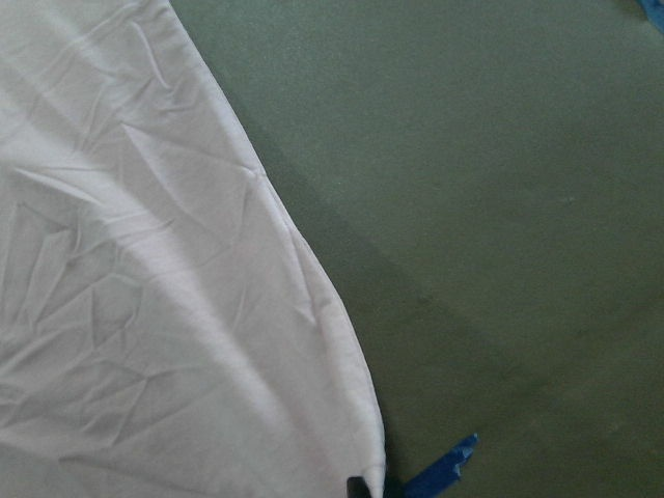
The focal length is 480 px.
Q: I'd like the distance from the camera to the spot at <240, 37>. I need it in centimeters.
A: 24.3 centimeters
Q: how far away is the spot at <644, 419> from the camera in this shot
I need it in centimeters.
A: 18.6 centimeters
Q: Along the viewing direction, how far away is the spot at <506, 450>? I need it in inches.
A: 7.4 inches
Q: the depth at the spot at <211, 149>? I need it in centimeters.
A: 23.1 centimeters
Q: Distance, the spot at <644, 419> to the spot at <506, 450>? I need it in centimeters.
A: 5.4 centimeters
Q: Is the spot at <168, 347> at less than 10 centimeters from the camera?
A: nope
